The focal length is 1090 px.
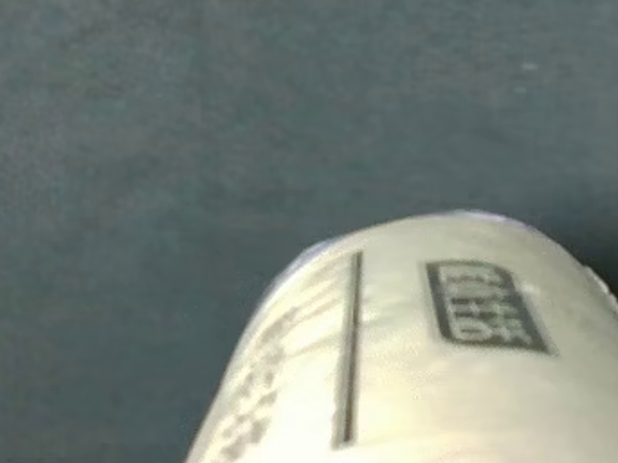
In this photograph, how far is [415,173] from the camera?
289 millimetres

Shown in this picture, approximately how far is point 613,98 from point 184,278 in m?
0.123

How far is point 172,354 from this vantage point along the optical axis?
0.984ft

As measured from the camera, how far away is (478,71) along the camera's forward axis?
0.933ft

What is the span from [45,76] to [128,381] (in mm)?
82

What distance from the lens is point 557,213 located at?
28.8cm

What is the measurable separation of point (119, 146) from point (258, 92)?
39 millimetres

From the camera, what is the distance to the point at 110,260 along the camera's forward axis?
29.7 cm

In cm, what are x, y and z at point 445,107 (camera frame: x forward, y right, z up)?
(28.6, 3.6, 3.2)

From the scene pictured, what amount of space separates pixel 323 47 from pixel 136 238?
0.070m

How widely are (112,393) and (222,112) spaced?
0.082m

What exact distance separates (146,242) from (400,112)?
0.247ft

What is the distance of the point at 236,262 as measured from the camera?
29.5cm

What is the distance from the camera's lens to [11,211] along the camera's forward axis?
0.297 metres

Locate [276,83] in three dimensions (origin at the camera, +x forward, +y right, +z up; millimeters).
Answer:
(288, -8, 38)

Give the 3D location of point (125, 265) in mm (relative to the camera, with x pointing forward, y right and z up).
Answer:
(297, -48, -9)

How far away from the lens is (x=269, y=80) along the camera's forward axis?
0.945ft

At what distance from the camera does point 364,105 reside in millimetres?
287
